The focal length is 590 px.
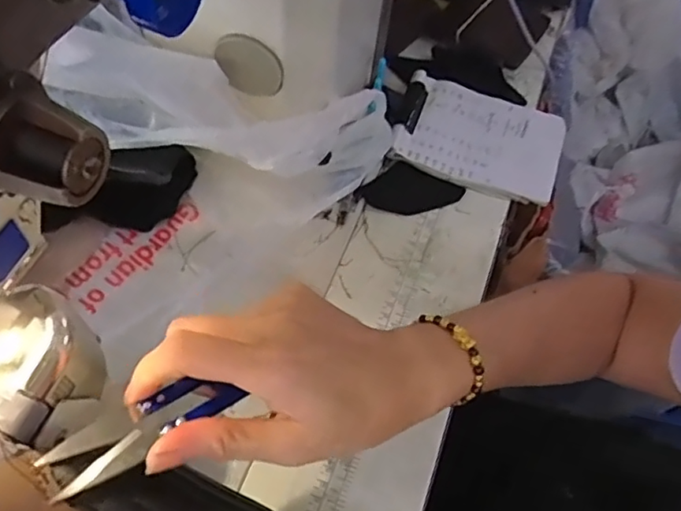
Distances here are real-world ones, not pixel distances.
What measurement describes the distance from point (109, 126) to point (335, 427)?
0.238 meters

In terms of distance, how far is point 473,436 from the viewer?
42.9 cm

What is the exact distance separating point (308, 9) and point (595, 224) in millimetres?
603

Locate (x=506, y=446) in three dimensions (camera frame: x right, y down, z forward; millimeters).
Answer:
(118, 136, 423)

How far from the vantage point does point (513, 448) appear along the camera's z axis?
42.1cm

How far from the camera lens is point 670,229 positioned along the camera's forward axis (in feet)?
2.563

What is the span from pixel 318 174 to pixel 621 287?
0.234 metres

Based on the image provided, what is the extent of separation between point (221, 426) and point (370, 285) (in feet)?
0.784

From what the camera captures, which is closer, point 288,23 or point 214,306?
point 288,23

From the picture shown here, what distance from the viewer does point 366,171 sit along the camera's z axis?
0.484m

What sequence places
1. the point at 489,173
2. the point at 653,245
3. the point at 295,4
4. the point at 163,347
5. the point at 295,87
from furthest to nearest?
the point at 653,245
the point at 489,173
the point at 295,87
the point at 295,4
the point at 163,347

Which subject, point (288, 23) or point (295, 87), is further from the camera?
point (295, 87)

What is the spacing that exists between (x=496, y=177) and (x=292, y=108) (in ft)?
0.632

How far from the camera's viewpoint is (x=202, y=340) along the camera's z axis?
9.53 inches

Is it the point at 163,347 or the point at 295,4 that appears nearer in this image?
the point at 163,347

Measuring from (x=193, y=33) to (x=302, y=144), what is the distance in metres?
0.100

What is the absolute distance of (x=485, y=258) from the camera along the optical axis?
476mm

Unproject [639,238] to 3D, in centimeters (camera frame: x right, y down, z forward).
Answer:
(39.8, -2.3, 79.1)

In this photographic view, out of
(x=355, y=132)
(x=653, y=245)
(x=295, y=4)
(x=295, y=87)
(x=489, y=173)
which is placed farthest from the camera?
(x=653, y=245)

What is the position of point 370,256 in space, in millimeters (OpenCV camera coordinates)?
(24, 1, 477)

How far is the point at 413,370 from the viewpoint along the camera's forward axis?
28.1 cm

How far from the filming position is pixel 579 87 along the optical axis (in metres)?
0.890

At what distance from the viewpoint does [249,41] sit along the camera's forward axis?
0.369 meters
